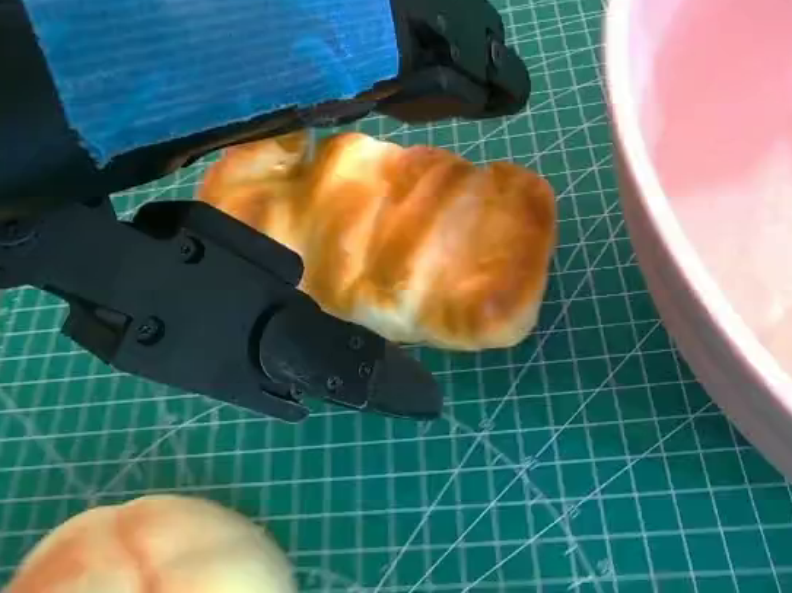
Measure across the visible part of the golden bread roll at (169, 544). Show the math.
True size ≈ 5.9 cm
Edge pixels: (38, 544), (276, 544)
Apparent size = 276 - 38 = 238 px
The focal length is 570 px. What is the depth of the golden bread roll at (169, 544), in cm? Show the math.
Depth = focal length × true size / apparent size = 570 × 5.9 / 238 = 14.1 cm
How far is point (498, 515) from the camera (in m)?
0.158
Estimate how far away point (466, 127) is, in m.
0.223
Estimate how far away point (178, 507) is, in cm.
14.8
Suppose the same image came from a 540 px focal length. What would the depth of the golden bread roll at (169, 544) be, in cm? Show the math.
Depth = focal length × true size / apparent size = 540 × 5.9 / 238 = 13.4 cm
